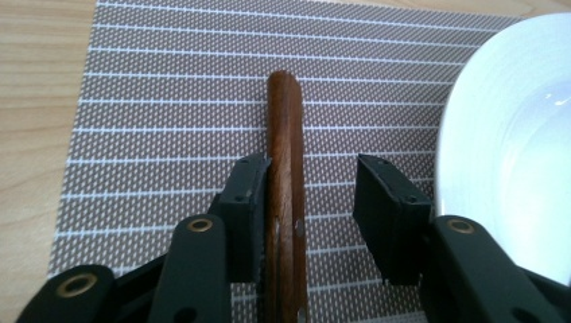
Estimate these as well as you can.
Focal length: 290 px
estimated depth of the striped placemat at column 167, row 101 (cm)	12.4
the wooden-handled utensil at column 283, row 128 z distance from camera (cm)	9.9
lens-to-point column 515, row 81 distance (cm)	11.6
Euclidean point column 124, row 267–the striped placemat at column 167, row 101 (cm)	6.6
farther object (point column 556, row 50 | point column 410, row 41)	point column 410, row 41
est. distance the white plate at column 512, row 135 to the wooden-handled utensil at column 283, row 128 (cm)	9.6
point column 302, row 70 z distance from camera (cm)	14.1
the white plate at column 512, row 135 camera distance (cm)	11.9
